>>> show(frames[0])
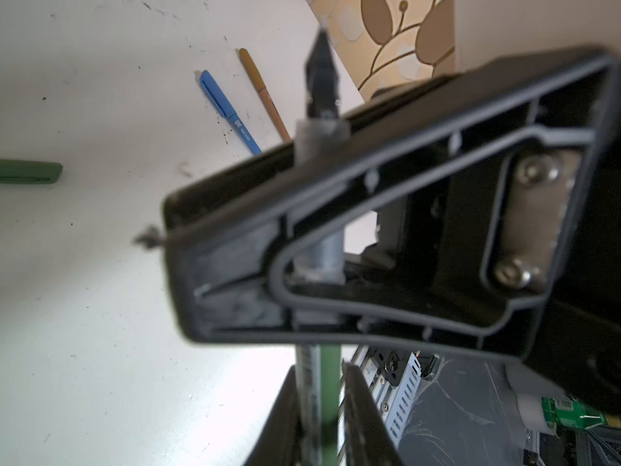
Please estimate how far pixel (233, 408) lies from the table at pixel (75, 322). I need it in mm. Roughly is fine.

153 millimeters

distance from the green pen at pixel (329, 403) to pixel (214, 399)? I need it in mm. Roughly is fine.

239 millimeters

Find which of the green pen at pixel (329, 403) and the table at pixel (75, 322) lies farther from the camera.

The table

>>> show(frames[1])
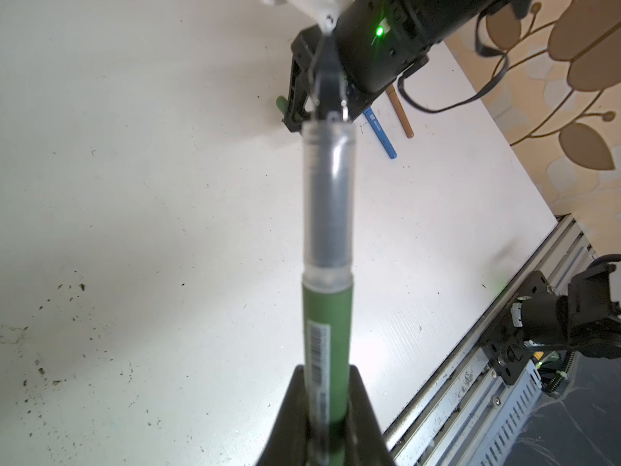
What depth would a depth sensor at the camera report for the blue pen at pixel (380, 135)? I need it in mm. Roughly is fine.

399 millimeters

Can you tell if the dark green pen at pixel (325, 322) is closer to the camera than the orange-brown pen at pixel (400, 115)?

Yes

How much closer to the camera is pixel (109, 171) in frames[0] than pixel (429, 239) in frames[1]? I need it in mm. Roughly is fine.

123 millimeters

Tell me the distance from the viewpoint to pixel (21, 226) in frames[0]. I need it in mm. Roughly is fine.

216 millimeters

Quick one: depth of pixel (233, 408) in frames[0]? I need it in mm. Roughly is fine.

264 millimeters

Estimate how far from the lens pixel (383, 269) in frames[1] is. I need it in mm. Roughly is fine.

340 millimeters

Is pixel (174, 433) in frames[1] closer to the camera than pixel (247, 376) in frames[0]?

Yes

